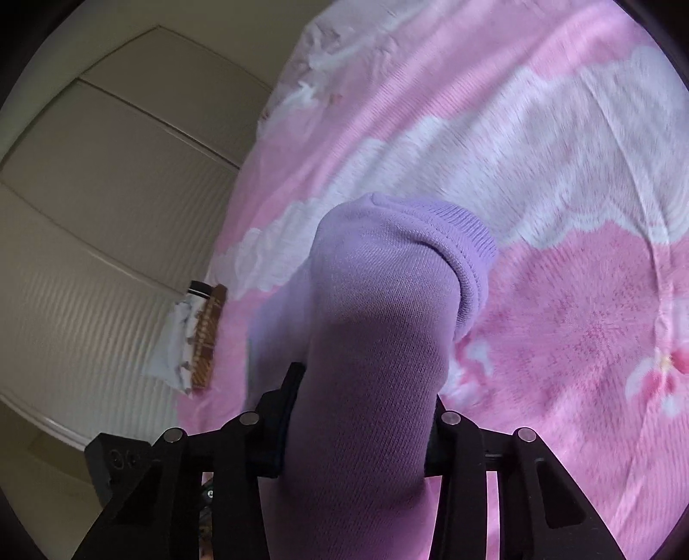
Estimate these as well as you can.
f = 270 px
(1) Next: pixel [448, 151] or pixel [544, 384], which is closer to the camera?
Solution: pixel [544, 384]
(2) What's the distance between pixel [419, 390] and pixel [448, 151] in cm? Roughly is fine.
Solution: 16
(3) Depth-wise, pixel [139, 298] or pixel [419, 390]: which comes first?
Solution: pixel [419, 390]
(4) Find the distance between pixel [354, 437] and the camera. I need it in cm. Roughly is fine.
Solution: 7
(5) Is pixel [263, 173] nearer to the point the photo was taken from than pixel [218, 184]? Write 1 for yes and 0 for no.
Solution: 1
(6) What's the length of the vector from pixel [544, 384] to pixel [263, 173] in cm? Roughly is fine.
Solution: 56
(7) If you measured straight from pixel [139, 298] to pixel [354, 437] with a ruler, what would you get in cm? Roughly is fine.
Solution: 137
